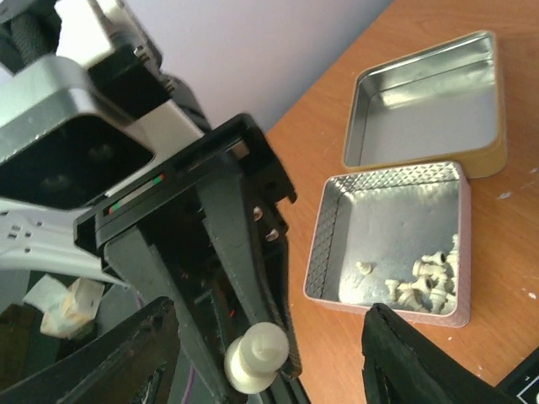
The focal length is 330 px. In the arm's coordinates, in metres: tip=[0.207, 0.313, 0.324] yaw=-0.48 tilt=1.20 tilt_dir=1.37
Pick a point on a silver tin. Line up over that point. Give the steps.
Silver tin: pixel (337, 227)
Going straight down, the gripper lands at: (276, 313)
Error right in the picture ≈ -0.112 m (measured in the arm's xy plane; from this camera angle, the point appears right of the landing spot)
Error up in the picture ≈ 0.217 m
Picture right, in the arm's axes = (cos(yaw), sin(yaw)) = (cos(-0.48), sin(-0.48)) = (0.887, -0.462)
Picture up, in the arm's axes = (-sin(yaw), cos(yaw)) = (0.462, 0.887)
Move = error right × picture right + error up × picture up = -0.112 × (0.887, -0.462) + 0.217 × (0.462, 0.887) = (0.001, 0.244) m
New position = tip + move = (0.207, 0.313) + (0.001, 0.244) = (0.208, 0.557) m
Distance to move = √(0.001² + 0.244²) = 0.244 m
Lined up before the move (within 0.02 m)? 0.244 ≥ 0.02, so no
